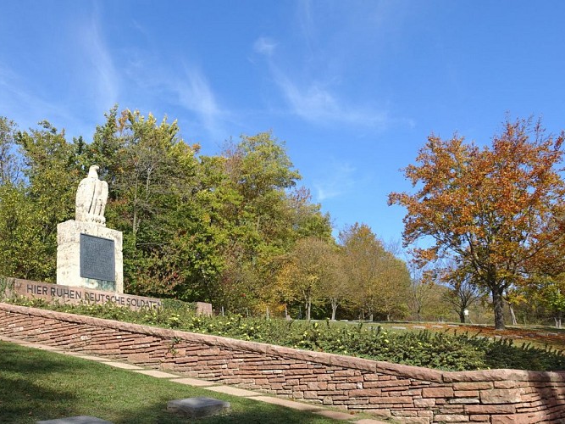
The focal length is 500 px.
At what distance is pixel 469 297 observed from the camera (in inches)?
1619

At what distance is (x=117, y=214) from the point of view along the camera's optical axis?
24.5 m

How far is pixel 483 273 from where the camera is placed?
21314mm

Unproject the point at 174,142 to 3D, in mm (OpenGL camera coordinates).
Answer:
(-7087, 4541, -32500)

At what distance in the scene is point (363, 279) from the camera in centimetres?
4041

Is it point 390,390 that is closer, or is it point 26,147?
point 390,390

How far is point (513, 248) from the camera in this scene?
18706 millimetres

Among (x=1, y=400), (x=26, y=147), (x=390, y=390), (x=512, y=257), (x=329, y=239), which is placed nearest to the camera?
(x=1, y=400)

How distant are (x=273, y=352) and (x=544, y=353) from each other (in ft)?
17.2

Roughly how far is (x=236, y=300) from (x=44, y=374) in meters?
21.2

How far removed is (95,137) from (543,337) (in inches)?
905

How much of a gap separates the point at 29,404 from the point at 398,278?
38.4 meters

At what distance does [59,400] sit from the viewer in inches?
224

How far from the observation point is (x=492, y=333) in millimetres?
18182

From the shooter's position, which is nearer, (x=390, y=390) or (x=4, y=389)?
(x=4, y=389)

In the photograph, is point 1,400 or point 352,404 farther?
point 352,404

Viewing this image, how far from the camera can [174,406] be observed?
5839mm

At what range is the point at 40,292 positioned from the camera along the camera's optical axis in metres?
13.1

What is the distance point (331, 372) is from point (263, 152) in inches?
1251

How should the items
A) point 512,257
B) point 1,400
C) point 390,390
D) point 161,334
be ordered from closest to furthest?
point 1,400, point 390,390, point 161,334, point 512,257

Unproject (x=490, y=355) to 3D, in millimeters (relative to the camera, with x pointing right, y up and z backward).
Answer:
(3271, -2266, -7906)

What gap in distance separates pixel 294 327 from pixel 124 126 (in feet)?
83.1

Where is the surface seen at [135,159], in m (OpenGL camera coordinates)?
(-7.61, 2.70, -25.56)
